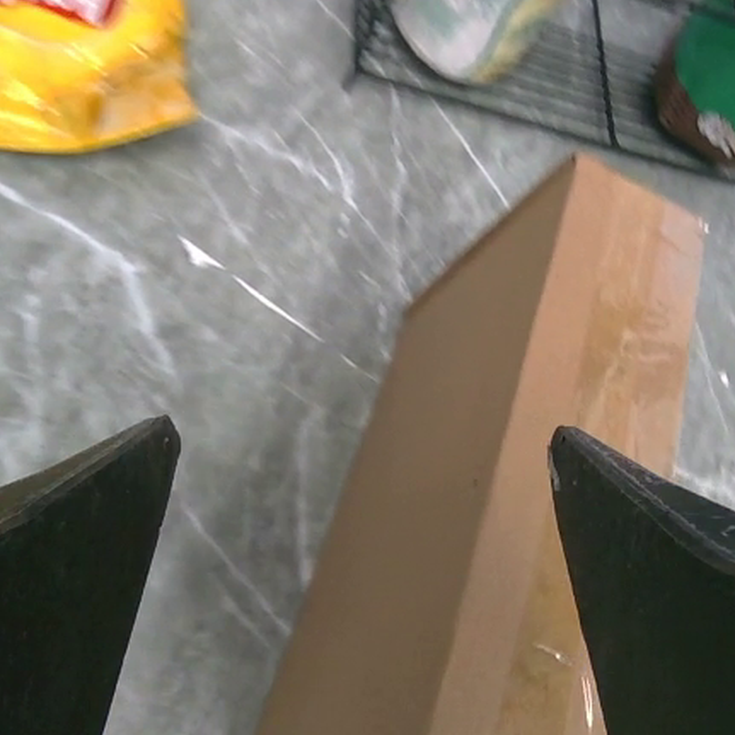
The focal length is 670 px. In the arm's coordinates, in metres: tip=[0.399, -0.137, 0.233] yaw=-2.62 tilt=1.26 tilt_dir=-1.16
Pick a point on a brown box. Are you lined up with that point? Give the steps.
Brown box: at (435, 653)
Going straight down, the gripper lands at: (240, 536)
Gap right in the picture ≈ 0.038 m
Gap up in the picture ≈ -0.047 m
Picture right, in the arm's axes = (cos(yaw), sin(yaw)) = (cos(-2.62), sin(-2.62)) = (-0.867, -0.498)
Picture up, in the arm's axes = (-sin(yaw), cos(yaw)) = (0.498, -0.867)
Move = gap right · picture right + gap up · picture up = 0.038 · (-0.867, -0.498) + (-0.047) · (0.498, -0.867) = (-0.056, 0.022) m
New position = tip + move = (0.399, -0.137) + (-0.056, 0.022) = (0.343, -0.115) m
Length of the move = √((-0.056)² + 0.022²) = 0.060 m
Lined up (within 0.02 m)? 0.060 ≥ 0.02, so no
